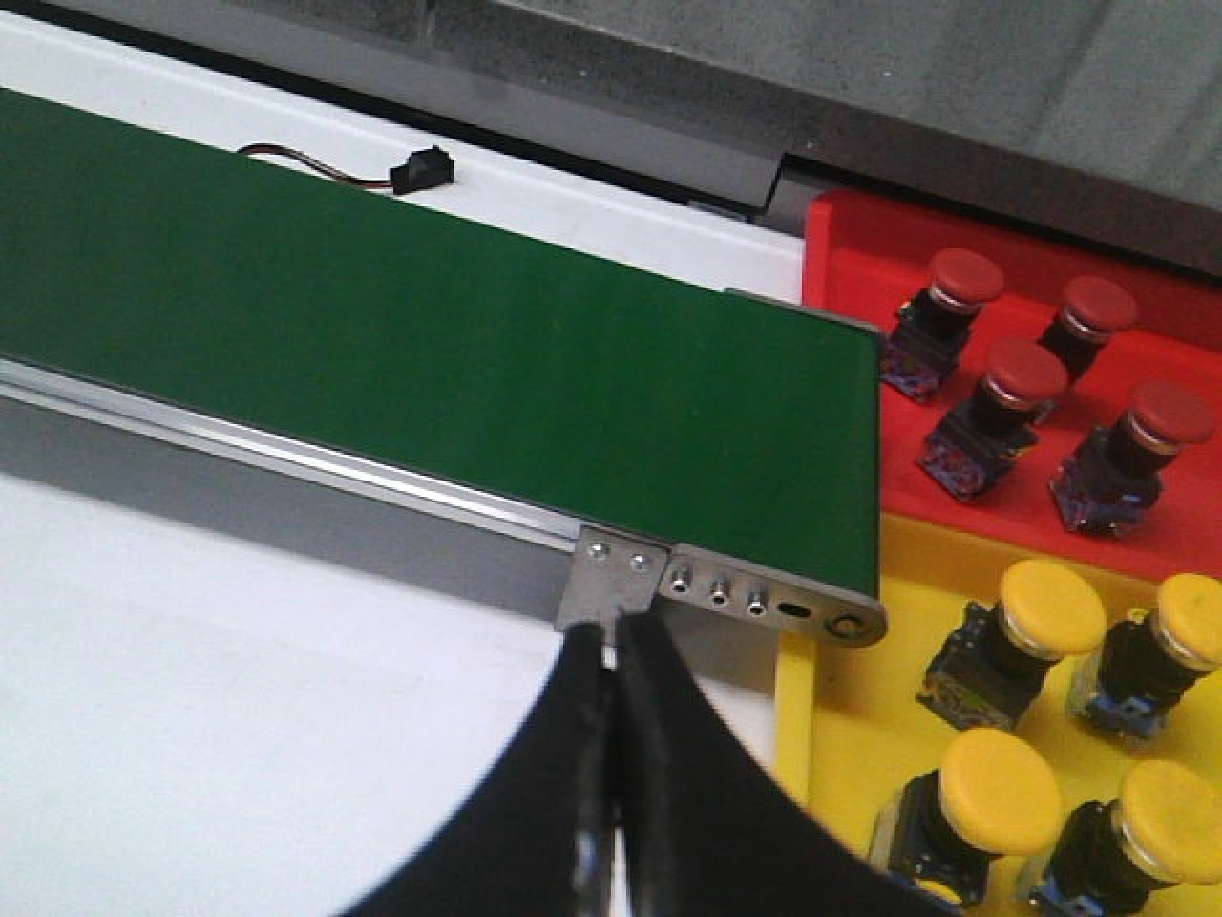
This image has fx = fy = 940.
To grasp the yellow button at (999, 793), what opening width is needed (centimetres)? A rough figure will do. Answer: About 4 cm, judging by the image.
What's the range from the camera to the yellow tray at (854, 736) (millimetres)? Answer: Depth: 372 mm.
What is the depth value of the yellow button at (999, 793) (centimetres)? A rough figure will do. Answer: 29 cm from the camera.
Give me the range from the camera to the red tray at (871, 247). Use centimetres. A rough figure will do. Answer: It's roughly 59 cm from the lens.
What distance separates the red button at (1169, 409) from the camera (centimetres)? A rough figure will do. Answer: Roughly 42 cm.
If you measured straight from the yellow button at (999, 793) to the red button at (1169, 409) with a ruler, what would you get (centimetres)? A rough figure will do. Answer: Approximately 22 cm.
